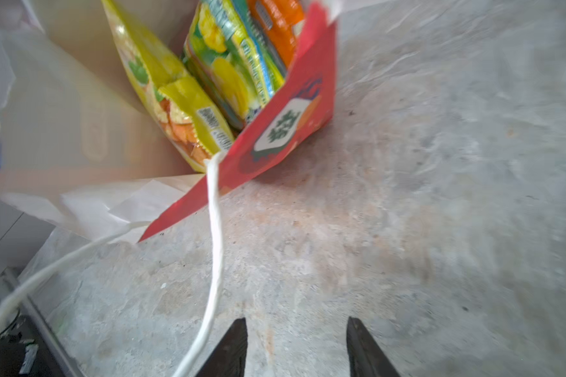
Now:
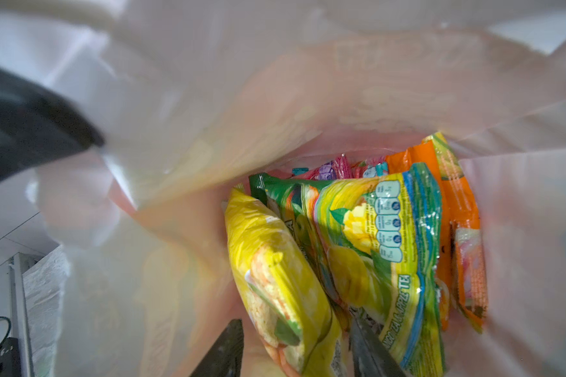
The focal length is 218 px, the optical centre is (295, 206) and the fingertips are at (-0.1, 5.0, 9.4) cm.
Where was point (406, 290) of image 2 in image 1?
[249, 53]
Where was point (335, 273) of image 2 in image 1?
[227, 96]
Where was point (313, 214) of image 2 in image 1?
[190, 50]
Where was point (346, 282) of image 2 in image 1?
[235, 99]
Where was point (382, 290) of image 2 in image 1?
[245, 71]
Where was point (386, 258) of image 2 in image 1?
[228, 37]
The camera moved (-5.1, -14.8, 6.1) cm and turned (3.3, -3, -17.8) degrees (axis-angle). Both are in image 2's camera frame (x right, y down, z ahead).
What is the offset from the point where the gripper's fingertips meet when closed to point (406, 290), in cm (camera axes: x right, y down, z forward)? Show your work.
Same point in image 1: (249, 53)
Lens distortion: small
With the camera's turn undone = (249, 53) rotated by (-3.3, 3, 17.8) degrees = (307, 67)
Shift in y = 67 - 290 = -223 px
Pixels from centre = 67 - 206 = -139 px
Depth = (focal length · move down - pixels from centre · move ahead) / shift = (218 · (-14.8) - (-139) · 6.1) / (-223) = (-3226.4 - (-847.9)) / (-223) = -2378.5 / (-223) = 10.7 cm
Right of the camera ≈ 5.5 cm
Down from the camera ≈ 3.8 cm
Offset = (right, down, depth) - fingertips = (5.5, 3.8, 10.7) - (-0.1, 5.0, 9.4) = (5.6, -1.2, 1.3) cm
Between the fingers? no
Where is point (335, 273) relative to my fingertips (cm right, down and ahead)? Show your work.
Same point in image 1: (227, 96)
Lens distortion: small
With the camera's turn undone = (227, 96) rotated by (-3.3, 3, 17.8) degrees = (274, 99)
Shift in y = 99 - 273 = -174 px
Pixels from centre = 99 - 206 = -107 px
Depth = (focal length · move down - pixels from centre · move ahead) / shift = (218 · (-14.8) - (-107) · 6.1) / (-174) = (-3226.4 - (-652.7)) / (-174) = -2573.7 / (-174) = 14.8 cm
Right of the camera ≈ 2.7 cm
Down from the camera ≈ 4.2 cm
Offset = (right, down, depth) - fingertips = (2.7, 4.2, 14.8) - (-0.1, 5.0, 9.4) = (2.8, -0.8, 5.4) cm
Between the fingers? no
